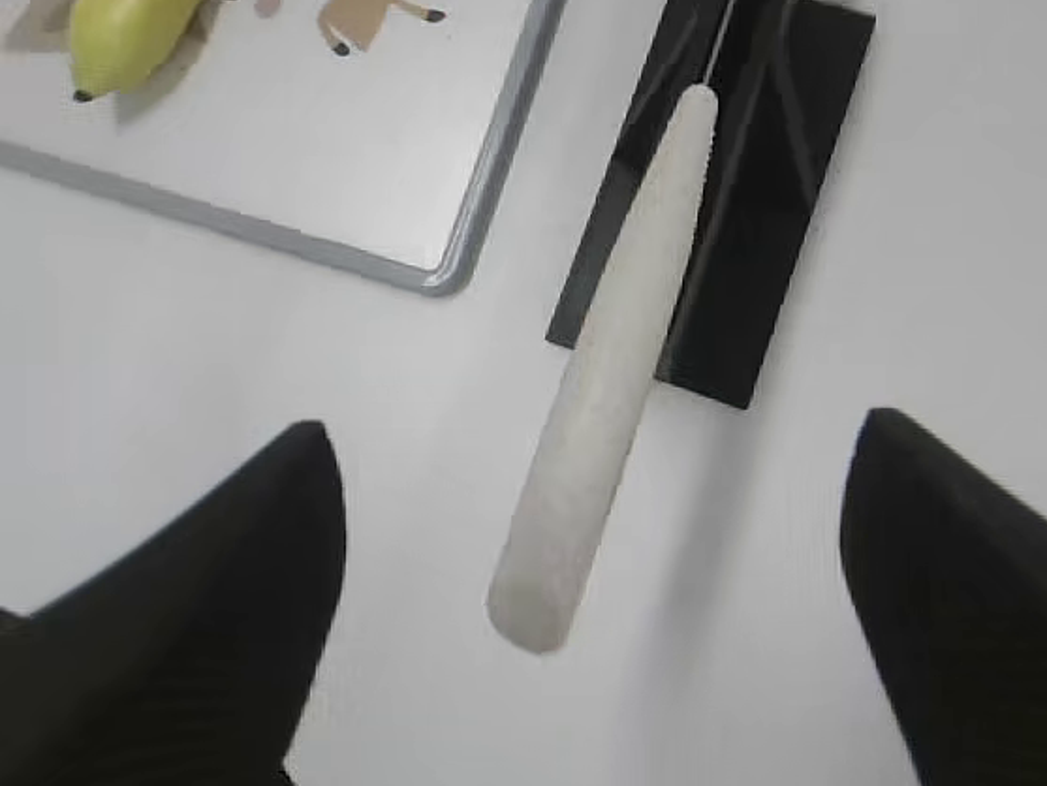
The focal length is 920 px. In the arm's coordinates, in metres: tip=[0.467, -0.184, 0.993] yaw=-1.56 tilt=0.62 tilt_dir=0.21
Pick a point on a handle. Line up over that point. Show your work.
Handle: pixel (604, 393)
Spot straight below the gripper: (671, 478)
Error right in the image ≈ -0.008 m
Error up in the image ≈ 0.019 m
Image right, in the arm's axes = (cos(yaw), sin(yaw)) = (cos(-1.56), sin(-1.56)) = (0.011, -1.000)
Image up, in the arm's axes = (-sin(yaw), cos(yaw)) = (1.000, 0.011)
Move = error right × image right + error up × image up = -0.008 × (0.011, -1.000) + 0.019 × (1.000, 0.011) = (0.019, 0.008) m
Target = tip + move = (0.467, -0.184) + (0.019, 0.008) = (0.486, -0.176) m
Length of the move = √(0.019² + 0.008²) = 0.021 m
Lined up to begin with (within 0.02 m)? 0.021 ≥ 0.02, so no
